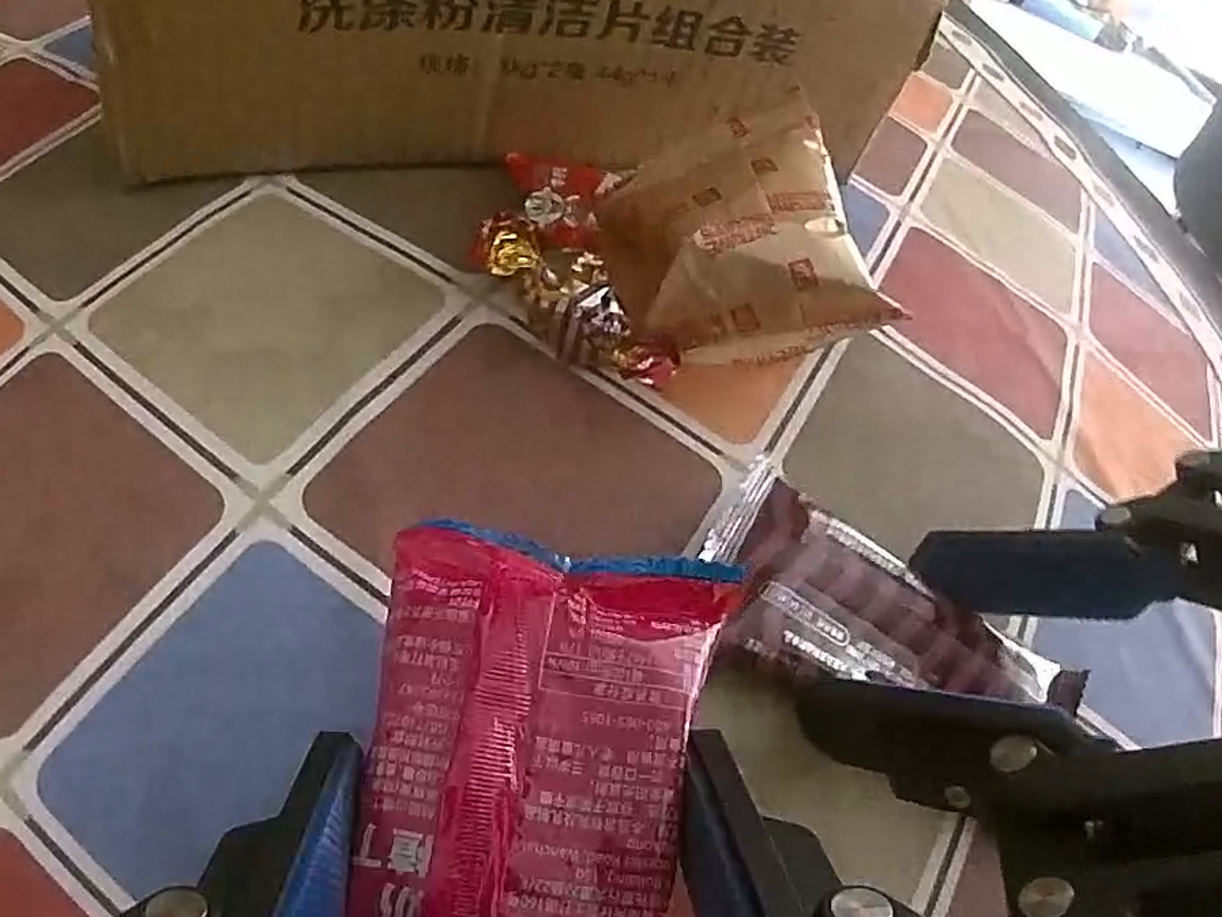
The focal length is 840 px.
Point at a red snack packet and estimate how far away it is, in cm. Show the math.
Location: (514, 834)
Opposite edges: (365, 780), (677, 826)
Span in pixels = sqrt((677 - 365)**2 + (826 - 780)**2) = 315 px
Real span ~ 4.3 cm
Depth = focal length * real span / span in pixels = 840 * 4.3 / 315 = 11.5 cm
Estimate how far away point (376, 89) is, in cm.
19.1
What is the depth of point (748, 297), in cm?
17.0
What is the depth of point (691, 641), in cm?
12.0
